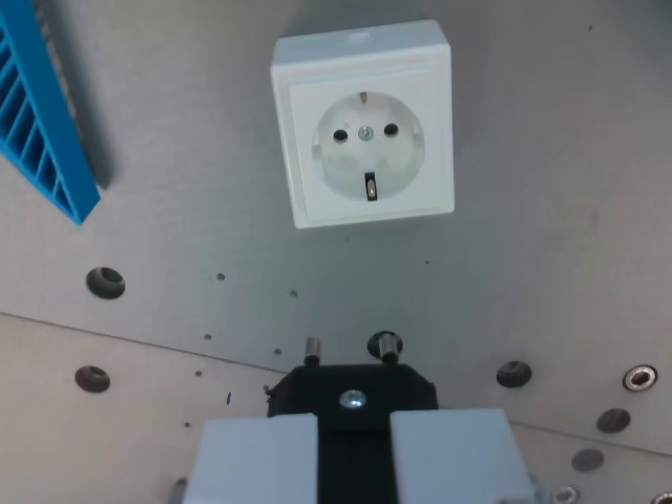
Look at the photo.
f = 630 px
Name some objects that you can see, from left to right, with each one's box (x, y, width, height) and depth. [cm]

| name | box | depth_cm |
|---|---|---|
| blue plastic part | [0, 0, 100, 224] | 25.0 |
| white power socket | [271, 21, 184, 207] | 23.4 |

